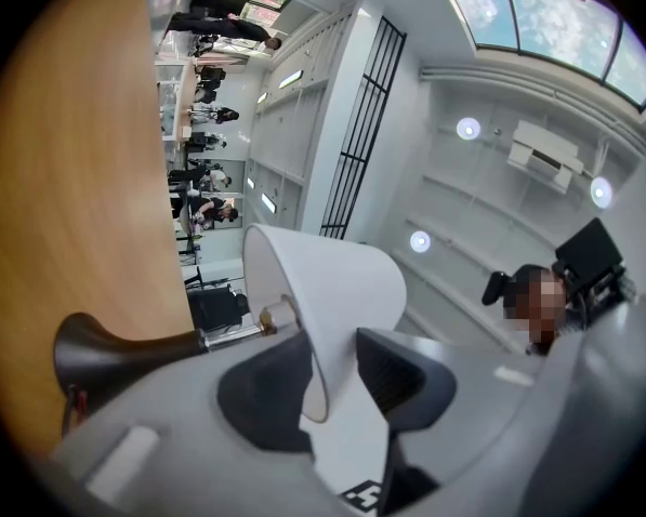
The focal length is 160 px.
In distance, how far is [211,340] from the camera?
4.89 inches

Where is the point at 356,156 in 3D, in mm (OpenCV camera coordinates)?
(650, -2004, 2805)

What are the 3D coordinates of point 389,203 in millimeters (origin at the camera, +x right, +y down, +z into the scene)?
(1824, -1507, 4145)

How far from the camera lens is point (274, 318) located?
153mm

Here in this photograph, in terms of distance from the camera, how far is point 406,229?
4.31 m

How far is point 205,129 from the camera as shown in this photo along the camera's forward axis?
4.09 m

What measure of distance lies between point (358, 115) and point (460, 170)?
2.81 meters

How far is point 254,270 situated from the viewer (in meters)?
0.20

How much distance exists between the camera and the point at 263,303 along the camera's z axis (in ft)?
0.70

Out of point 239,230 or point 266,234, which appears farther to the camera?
point 239,230

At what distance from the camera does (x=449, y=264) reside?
3476mm

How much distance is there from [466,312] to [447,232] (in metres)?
2.07

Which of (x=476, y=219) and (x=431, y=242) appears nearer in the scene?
(x=476, y=219)

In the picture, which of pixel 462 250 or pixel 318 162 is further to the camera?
pixel 462 250

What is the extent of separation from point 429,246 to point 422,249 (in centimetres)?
19.0

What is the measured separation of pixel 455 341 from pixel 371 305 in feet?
17.03

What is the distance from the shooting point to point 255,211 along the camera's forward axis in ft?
17.57

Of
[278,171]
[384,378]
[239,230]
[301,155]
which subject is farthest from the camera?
[239,230]

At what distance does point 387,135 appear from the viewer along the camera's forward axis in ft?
9.36

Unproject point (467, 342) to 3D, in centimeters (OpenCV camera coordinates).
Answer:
(367.7, 220.9, 305.3)

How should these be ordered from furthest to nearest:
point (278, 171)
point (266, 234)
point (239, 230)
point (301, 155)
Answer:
1. point (239, 230)
2. point (278, 171)
3. point (301, 155)
4. point (266, 234)

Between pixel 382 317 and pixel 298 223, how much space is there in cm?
299.1

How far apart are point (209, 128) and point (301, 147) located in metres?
4.58
